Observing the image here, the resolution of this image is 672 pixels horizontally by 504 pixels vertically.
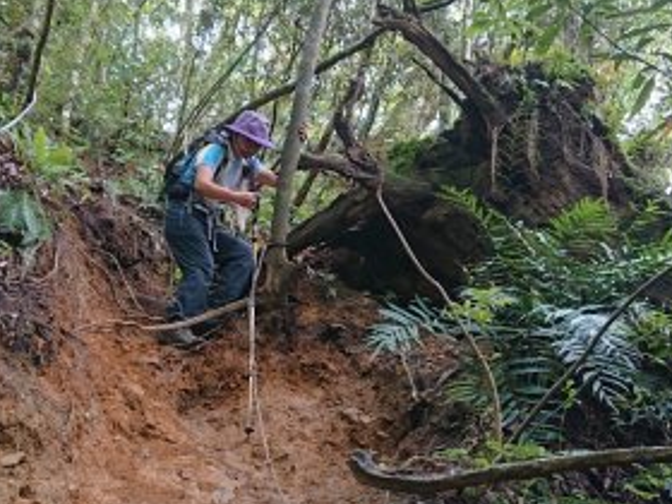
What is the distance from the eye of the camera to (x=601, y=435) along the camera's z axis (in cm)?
406

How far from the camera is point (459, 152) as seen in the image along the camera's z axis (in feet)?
21.2

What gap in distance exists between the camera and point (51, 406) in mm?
4571

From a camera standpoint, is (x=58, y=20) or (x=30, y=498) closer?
(x=30, y=498)

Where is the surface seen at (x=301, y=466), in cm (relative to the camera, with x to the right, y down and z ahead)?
(-21, 129, 480)

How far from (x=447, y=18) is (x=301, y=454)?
6878 mm

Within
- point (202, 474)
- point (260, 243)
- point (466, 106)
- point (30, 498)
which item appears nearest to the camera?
point (30, 498)

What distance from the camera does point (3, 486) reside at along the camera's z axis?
13.0ft

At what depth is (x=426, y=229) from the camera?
6.06 m

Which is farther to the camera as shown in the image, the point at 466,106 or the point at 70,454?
the point at 466,106

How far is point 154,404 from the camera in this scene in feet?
17.9

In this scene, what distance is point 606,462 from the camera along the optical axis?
2.69 metres

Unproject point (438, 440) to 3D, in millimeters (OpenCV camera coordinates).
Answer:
(544, 1021, 4378)

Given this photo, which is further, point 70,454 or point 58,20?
point 58,20

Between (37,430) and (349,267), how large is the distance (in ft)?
9.41

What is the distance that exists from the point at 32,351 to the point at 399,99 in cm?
699

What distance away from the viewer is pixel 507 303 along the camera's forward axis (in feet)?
15.1

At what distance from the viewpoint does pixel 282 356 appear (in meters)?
5.83

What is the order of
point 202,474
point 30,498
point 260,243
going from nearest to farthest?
point 30,498
point 202,474
point 260,243

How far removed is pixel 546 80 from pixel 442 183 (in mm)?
1071

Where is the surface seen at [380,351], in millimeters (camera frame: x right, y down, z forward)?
(269, 628, 5078)

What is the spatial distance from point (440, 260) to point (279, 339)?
4.24ft

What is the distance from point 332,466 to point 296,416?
0.55m
